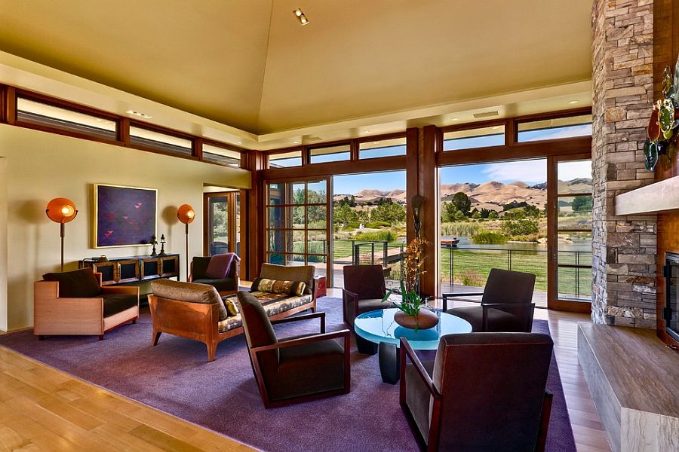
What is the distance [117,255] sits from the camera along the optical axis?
5484mm

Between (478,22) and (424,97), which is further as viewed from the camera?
(424,97)

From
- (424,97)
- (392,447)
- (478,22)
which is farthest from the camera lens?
(424,97)

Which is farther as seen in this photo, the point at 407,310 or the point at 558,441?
the point at 407,310

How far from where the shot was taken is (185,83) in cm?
530

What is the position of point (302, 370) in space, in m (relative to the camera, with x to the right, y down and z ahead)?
(-0.28, 1.08, 2.62)

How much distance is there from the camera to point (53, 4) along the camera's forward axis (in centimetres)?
365

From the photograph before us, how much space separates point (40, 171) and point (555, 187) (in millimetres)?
7233

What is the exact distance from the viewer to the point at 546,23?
13.3 feet

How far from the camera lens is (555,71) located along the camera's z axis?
14.8ft

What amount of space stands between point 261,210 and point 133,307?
3.85m

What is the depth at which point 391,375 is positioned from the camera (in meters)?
2.94

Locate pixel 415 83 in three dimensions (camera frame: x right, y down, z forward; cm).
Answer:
(115, -216, 526)

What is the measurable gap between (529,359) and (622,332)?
214cm

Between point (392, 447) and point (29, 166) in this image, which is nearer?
point (392, 447)

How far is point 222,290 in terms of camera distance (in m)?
5.81

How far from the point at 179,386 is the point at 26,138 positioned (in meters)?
3.96

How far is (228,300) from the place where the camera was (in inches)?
158

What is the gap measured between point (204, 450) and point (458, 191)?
8490 millimetres

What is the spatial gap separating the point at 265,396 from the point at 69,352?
2514 millimetres

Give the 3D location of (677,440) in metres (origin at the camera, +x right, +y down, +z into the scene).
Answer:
(1.73, 1.10, 1.78)

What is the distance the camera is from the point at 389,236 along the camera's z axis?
400 inches

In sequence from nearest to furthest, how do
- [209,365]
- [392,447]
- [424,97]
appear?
[392,447], [209,365], [424,97]
